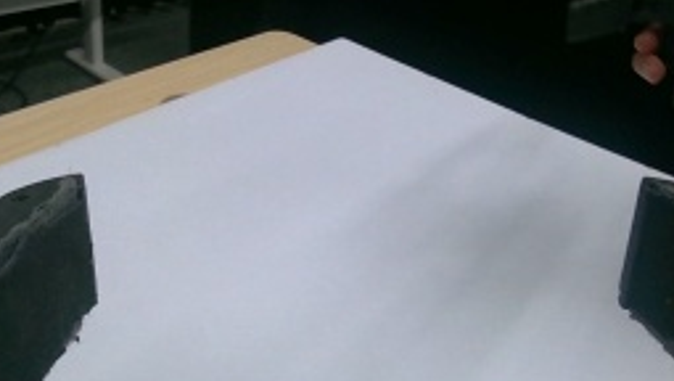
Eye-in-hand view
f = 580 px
Q1. Please tell me whether point (387, 22) or point (77, 223) is farther from the camera.
A1. point (387, 22)

Q2. What distance separates point (146, 273) from the camera (meters)?
A2. 0.360

Q3. Guess how far point (503, 162) is from the lens. Use meters.
A3. 0.550

Q4. How far is point (400, 41) from where the picture was taken (meters)?
A4. 1.224

Q5. For this image, is the camera closer to point (471, 9) or not, when compared with point (210, 117)? Return a boolean.
A5. False

